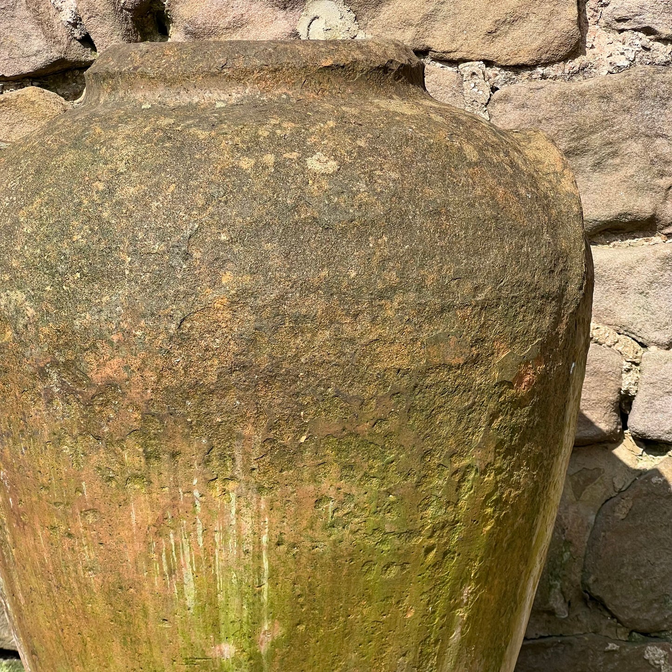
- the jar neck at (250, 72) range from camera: 109.1 centimeters.
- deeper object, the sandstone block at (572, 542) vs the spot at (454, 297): The sandstone block at (572, 542).
